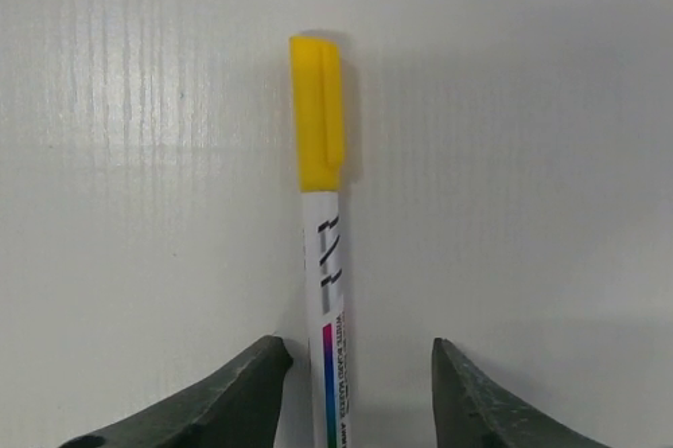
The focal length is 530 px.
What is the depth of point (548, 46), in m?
0.15
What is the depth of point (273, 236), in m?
0.15
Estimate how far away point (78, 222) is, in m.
0.15
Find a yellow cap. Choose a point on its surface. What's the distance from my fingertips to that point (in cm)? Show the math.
Where the fingertips would meet: at (382, 354), depth: about 14.9 cm
Yellow cap: at (315, 62), depth: about 14.0 cm
Ahead = object depth - fingertip depth = 14.0 - 14.9 = -0.9 cm
Right of the fingertips: about -1.8 cm
Down from the fingertips: about -7.9 cm
Total distance = sqrt(ahead^2 + right^2 + down^2) = sqrt((-0.9)^2 + (-1.8)^2 + (-7.9)^2) = 8.2 cm
